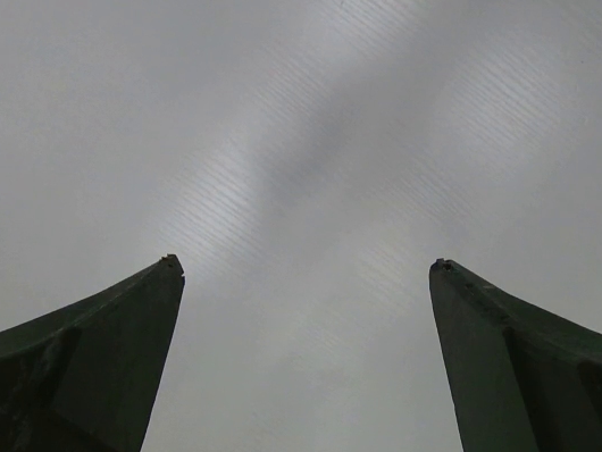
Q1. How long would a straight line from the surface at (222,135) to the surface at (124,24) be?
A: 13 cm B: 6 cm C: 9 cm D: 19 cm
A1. C

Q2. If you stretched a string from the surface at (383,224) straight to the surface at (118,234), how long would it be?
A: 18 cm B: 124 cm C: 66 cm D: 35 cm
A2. A

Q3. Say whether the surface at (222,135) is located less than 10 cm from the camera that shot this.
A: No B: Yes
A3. A

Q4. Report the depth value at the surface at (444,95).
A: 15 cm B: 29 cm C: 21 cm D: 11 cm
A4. B

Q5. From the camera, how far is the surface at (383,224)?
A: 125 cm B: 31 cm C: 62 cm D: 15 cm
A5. B

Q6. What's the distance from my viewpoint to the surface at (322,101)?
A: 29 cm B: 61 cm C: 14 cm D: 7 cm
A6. A

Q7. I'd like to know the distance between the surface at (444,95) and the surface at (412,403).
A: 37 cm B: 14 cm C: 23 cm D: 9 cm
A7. C

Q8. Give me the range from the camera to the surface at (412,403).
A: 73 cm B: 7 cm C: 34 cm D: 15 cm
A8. C

